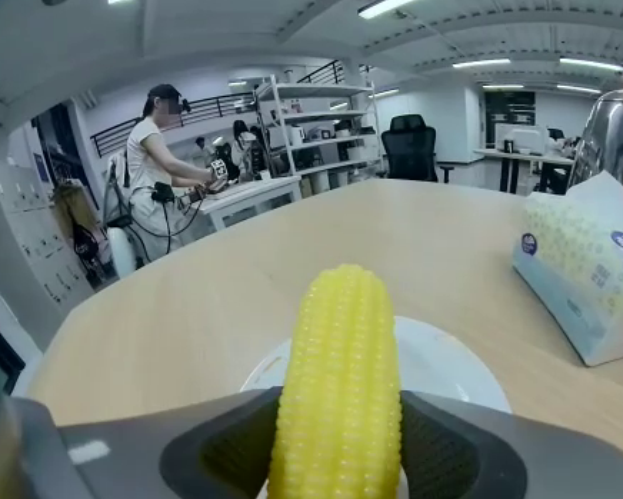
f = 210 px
the point at [450, 299] distance to camera (inches)	6.3
the point at [320, 117] observed depth (inches)	128.0
the point at [163, 408] depth value (inches)	5.1
the point at [415, 240]-to-point at [379, 230] depth gap (inches)	2.2
the point at [327, 86] camera distance (inches)	115.7
the point at [212, 341] depth from viewpoint (inches)	7.5
line length the point at [450, 299] to the point at [320, 117] (inches)	147.9
